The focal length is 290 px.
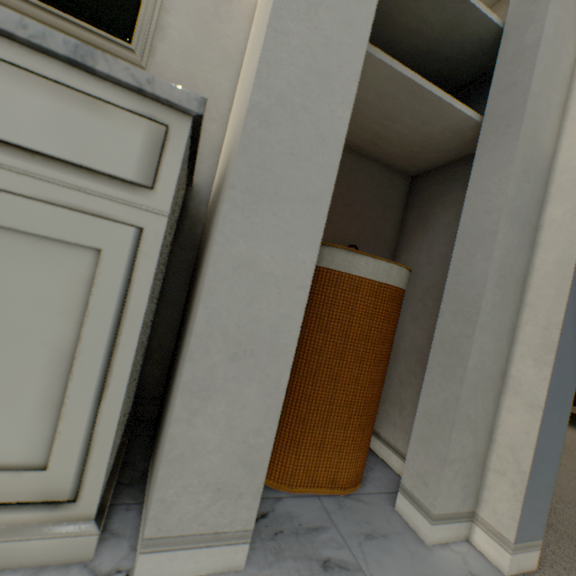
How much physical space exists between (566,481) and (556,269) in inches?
48.3

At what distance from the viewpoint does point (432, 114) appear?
0.91m

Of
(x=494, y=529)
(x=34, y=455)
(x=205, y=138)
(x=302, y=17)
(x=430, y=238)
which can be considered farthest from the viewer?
(x=430, y=238)

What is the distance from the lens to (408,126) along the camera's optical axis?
988 millimetres

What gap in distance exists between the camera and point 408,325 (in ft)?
3.77

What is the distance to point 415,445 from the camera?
2.72 ft

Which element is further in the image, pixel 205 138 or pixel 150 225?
pixel 205 138

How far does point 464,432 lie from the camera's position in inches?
29.7

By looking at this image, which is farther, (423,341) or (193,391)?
(423,341)

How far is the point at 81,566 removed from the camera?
0.50 meters

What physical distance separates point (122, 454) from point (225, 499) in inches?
13.9

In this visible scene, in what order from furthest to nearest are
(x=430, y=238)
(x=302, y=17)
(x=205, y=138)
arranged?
1. (x=430, y=238)
2. (x=205, y=138)
3. (x=302, y=17)

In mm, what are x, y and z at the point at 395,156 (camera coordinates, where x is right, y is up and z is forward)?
(443, 543, 1187)

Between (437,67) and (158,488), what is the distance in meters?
1.53

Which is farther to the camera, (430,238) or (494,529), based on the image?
(430,238)

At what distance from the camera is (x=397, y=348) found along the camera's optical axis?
46.2 inches

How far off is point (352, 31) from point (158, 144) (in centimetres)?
44

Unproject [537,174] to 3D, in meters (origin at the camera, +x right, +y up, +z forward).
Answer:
(0.68, 0.31, 0.79)

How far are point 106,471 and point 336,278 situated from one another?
2.16ft

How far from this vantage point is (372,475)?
99 cm

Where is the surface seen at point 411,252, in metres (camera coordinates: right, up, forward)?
(0.52, 0.15, 1.22)

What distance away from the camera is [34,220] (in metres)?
0.46

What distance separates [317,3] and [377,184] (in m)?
0.81
